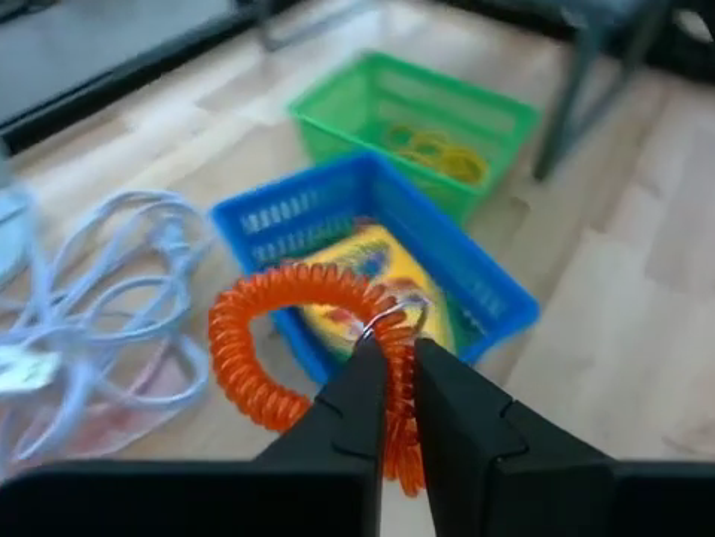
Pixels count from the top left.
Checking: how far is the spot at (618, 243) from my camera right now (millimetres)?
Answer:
363 millimetres
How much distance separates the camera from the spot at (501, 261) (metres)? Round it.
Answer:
0.34 metres
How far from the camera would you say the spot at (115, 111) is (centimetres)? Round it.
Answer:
43 centimetres
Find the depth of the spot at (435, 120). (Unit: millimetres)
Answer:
408 millimetres
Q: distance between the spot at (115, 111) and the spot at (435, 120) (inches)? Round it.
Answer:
11 inches
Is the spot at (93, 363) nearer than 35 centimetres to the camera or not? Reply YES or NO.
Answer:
YES
